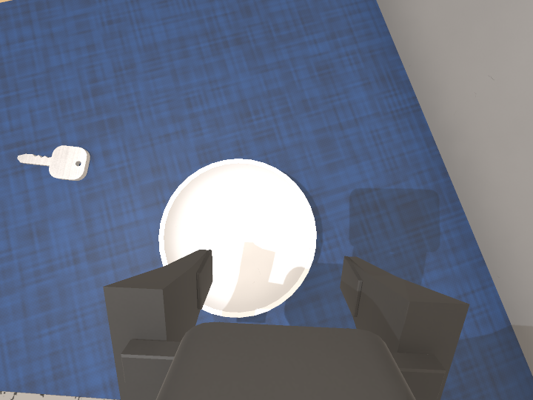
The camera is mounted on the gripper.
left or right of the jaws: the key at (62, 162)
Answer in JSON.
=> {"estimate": "left"}
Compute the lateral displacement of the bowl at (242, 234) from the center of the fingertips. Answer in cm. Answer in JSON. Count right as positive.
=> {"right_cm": -2.4}
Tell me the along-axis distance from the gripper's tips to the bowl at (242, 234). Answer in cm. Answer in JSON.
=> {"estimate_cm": 5.6}
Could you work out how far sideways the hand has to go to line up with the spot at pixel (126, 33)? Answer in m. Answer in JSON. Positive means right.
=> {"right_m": -0.123}
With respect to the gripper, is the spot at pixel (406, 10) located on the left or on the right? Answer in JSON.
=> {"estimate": "right"}
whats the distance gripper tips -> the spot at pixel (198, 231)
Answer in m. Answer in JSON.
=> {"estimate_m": 0.077}
